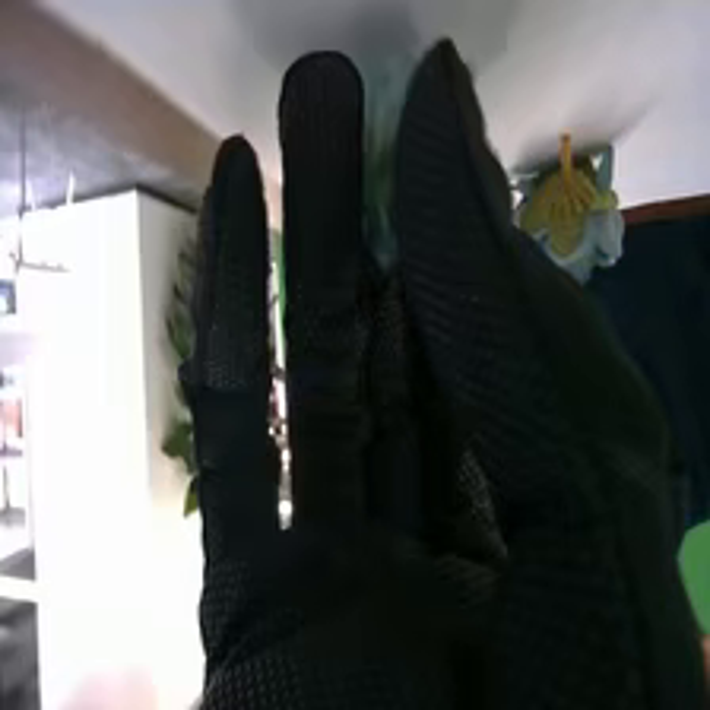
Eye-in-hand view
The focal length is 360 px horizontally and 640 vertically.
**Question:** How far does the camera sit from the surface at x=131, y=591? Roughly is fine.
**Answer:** Around 2.3 m

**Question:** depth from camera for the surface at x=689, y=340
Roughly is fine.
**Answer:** Around 0.5 m

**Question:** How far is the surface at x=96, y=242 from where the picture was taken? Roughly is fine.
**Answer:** Around 2.2 m

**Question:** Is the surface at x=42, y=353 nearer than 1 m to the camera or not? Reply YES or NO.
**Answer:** NO

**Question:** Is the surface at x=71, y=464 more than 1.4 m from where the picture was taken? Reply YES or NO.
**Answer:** YES

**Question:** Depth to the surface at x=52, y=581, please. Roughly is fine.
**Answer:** Around 2.3 m

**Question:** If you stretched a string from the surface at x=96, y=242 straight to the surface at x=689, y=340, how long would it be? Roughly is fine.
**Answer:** Around 2.8 m

